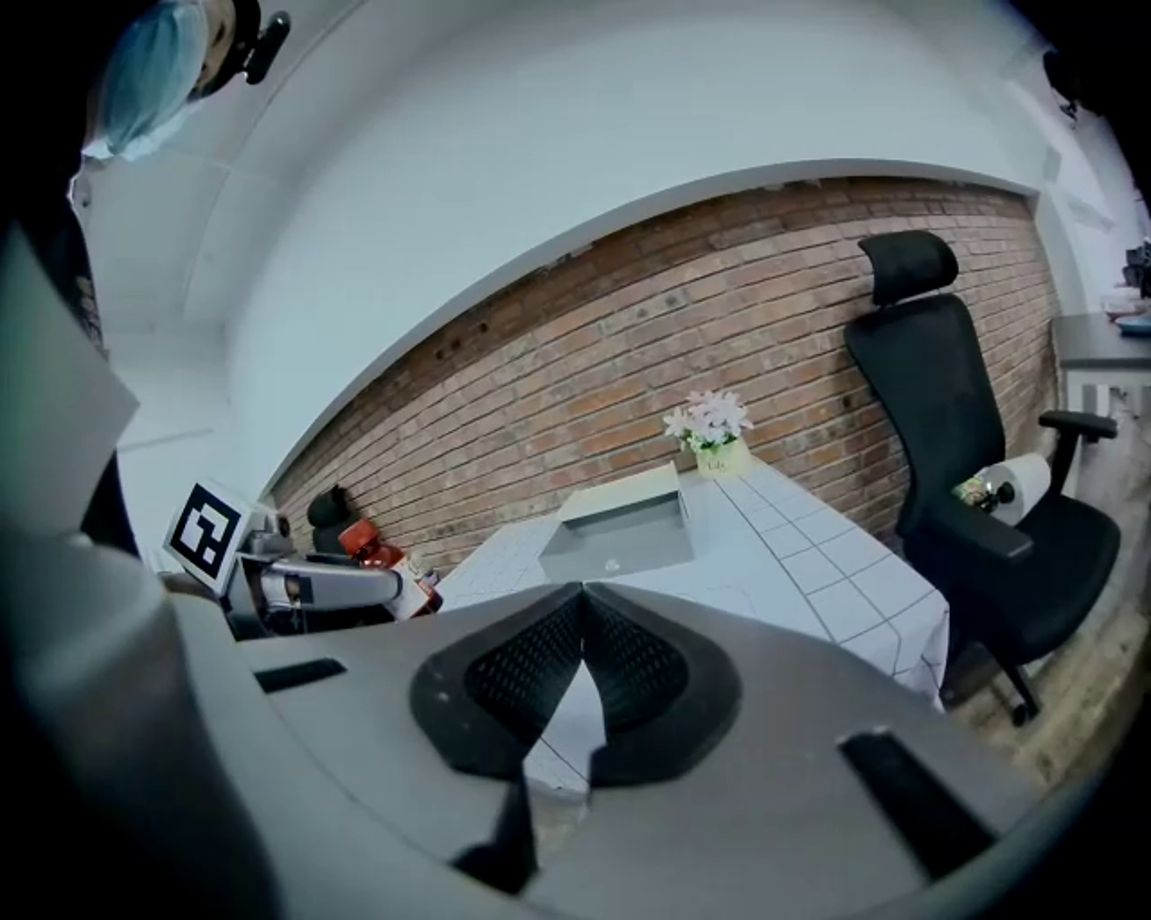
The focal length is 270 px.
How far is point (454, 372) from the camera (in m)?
0.849
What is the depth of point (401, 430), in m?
0.963
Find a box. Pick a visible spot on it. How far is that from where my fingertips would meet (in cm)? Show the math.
Where the fingertips would meet: pixel (561, 583), depth ≈ 10.7 cm
Box: pixel (624, 525), depth ≈ 51.9 cm
Forward = object depth - fingertip depth = 51.9 - 10.7 = 41.2 cm
Right of the fingertips ≈ 9.7 cm
Down from the fingertips ≈ 8.3 cm
Distance = √(forward² + right² + down²) = √(41.2² + 9.7² + 8.3²) = 43.1 cm
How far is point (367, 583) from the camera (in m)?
0.162
